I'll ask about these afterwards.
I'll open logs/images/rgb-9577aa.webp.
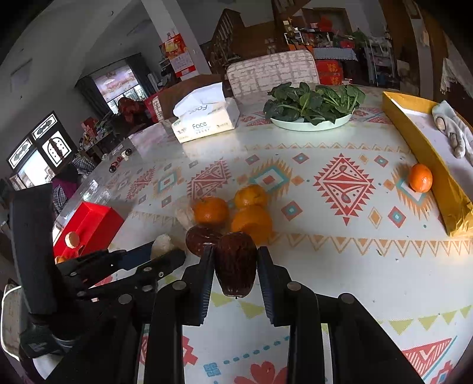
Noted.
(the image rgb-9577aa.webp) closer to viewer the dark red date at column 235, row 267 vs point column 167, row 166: The dark red date at column 235, row 267
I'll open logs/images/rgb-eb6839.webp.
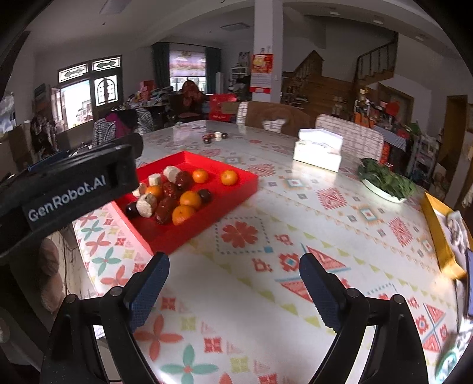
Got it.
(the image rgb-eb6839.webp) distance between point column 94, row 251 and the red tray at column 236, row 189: 10.0 in
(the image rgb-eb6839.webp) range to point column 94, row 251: 8.4 in
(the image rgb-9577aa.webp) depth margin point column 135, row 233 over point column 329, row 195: 2.8 in
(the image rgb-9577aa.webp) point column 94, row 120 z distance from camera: 116.8 in
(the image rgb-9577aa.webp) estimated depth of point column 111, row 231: 9.9 in
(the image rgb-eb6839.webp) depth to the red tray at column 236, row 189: 11.6 in
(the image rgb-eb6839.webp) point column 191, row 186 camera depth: 14.2 in
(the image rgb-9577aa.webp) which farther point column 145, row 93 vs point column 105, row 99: Point column 145, row 93
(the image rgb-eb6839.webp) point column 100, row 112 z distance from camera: 134.3 in
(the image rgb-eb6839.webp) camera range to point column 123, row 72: 129.8 in
